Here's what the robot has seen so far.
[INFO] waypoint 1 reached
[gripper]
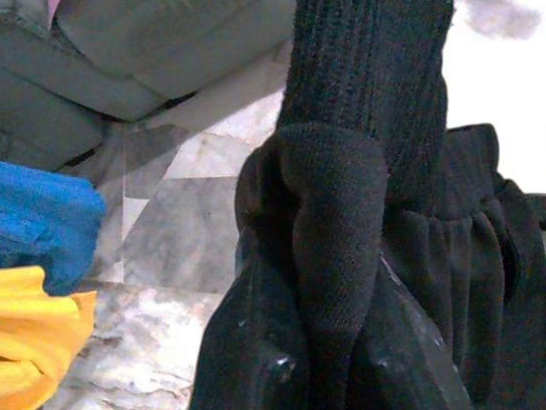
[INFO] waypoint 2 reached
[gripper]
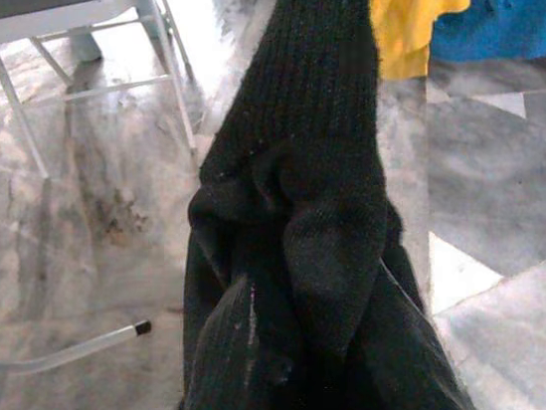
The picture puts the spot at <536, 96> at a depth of one hundred two centimetres.
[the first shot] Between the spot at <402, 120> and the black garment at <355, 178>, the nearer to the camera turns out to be the black garment at <355, 178>.
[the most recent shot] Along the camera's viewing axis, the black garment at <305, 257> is six centimetres out.
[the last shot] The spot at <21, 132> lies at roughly one hundred fifteen centimetres from the camera.
